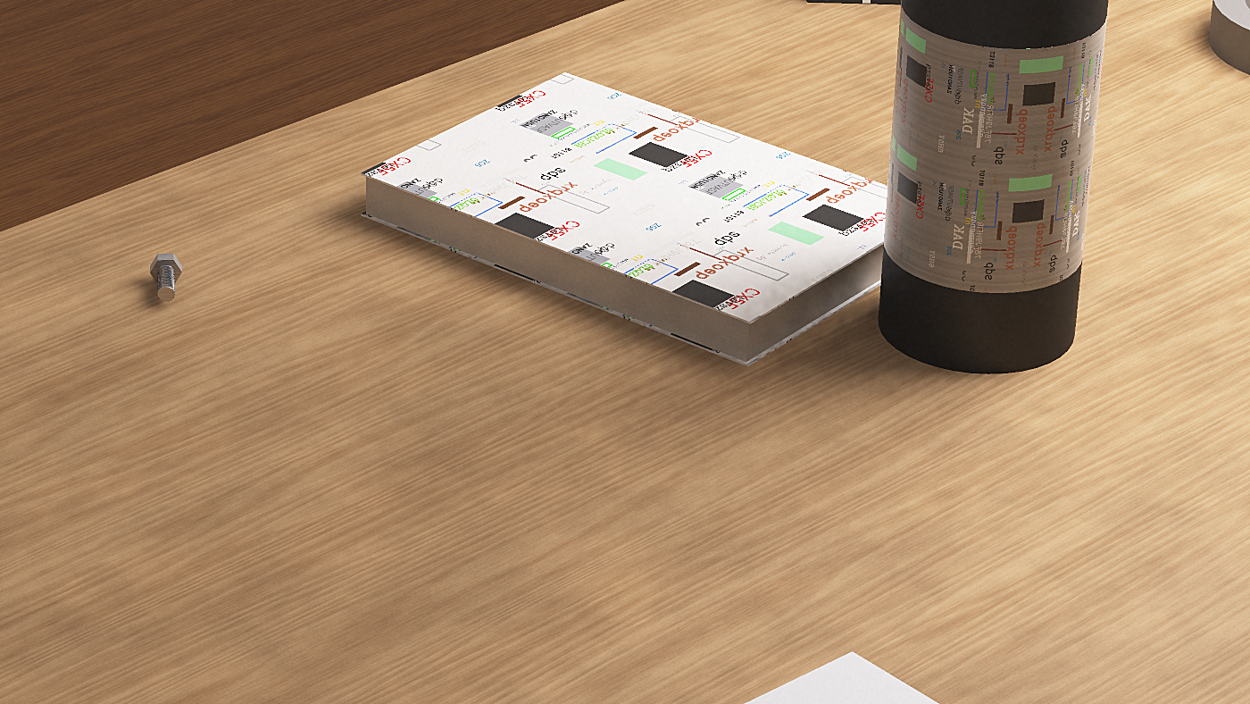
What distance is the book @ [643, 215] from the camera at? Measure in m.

That's 1.74 m.

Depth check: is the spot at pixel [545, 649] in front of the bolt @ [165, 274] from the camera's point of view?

Yep

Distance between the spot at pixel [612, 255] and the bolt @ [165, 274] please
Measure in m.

0.20 m or so.

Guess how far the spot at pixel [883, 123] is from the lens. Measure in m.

Somewhere near 1.89 m.

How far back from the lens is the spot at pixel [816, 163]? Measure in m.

About 1.80 m from the camera.

